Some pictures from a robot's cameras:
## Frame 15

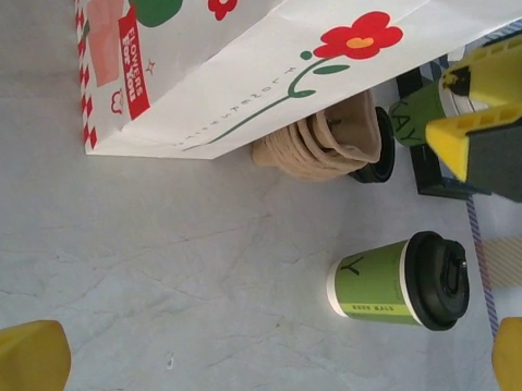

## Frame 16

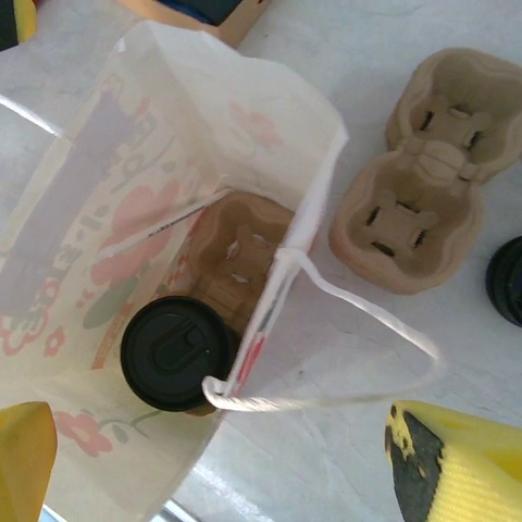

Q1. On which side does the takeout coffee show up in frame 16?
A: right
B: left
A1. B

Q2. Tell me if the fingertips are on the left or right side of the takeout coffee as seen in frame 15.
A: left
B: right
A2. A

